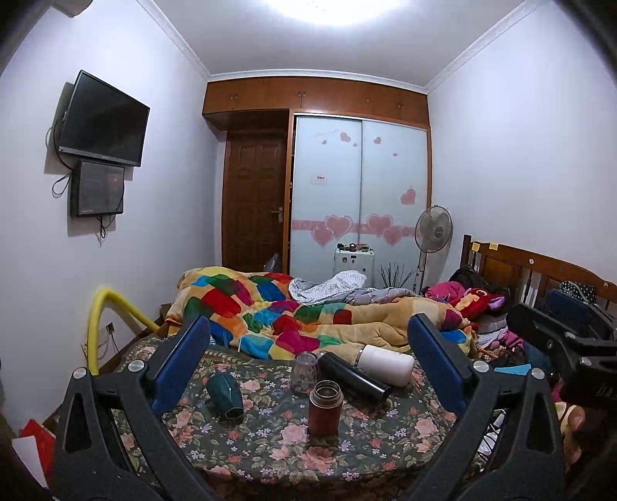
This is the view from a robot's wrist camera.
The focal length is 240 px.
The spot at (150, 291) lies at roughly 5.2 feet from the camera.
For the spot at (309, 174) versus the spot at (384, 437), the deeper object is the spot at (309, 174).
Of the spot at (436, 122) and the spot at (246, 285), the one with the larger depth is the spot at (436, 122).
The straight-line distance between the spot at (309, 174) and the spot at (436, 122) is 5.1 feet.
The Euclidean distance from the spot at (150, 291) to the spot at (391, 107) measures 9.8 feet.
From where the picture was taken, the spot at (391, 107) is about 7.2 feet away.
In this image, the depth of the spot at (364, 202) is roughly 7.8 feet.
